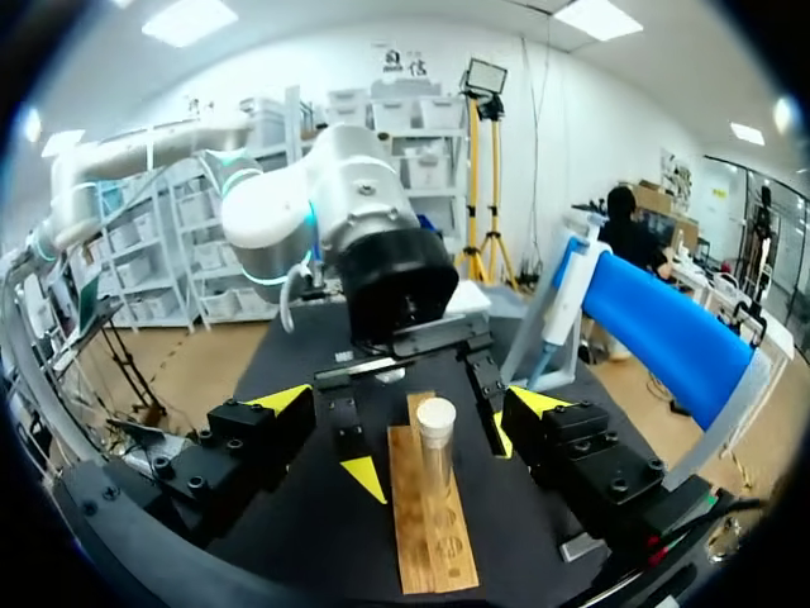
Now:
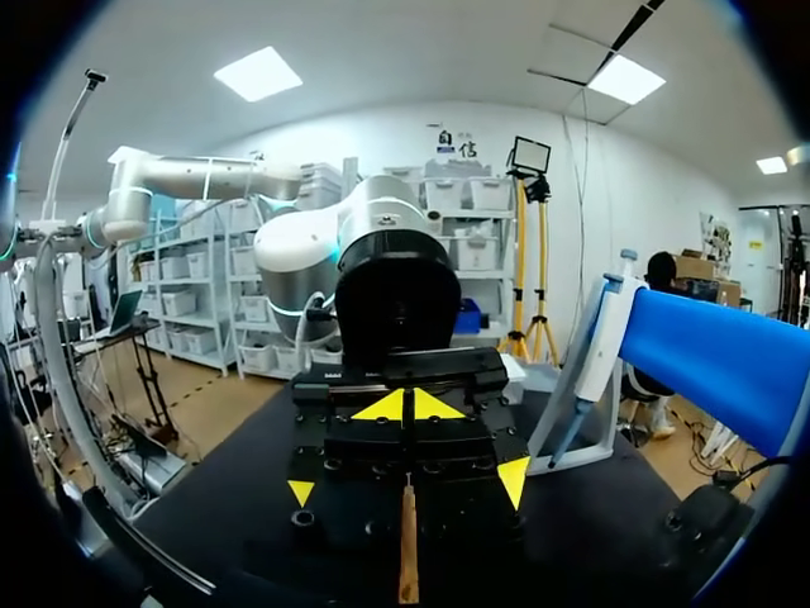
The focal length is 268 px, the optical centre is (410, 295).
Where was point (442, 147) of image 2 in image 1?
[389, 66]
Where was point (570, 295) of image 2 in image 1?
[523, 211]
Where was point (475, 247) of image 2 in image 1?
[426, 166]
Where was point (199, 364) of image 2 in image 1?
[165, 327]
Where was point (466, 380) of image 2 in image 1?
[459, 345]
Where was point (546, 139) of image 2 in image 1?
[502, 60]
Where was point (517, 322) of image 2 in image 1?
[471, 238]
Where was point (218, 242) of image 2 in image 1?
[162, 197]
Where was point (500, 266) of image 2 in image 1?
[452, 183]
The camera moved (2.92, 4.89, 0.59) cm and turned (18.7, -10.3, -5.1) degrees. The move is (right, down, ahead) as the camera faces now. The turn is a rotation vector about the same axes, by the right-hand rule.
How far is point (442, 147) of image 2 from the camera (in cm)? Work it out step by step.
In image 1: (389, 66)
Lens distortion: too large to triangulate
Depth ≈ 216.1 cm
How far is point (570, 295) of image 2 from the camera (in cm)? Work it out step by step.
In image 1: (523, 211)
Lens distortion: too large to triangulate
Depth ≈ 222.8 cm
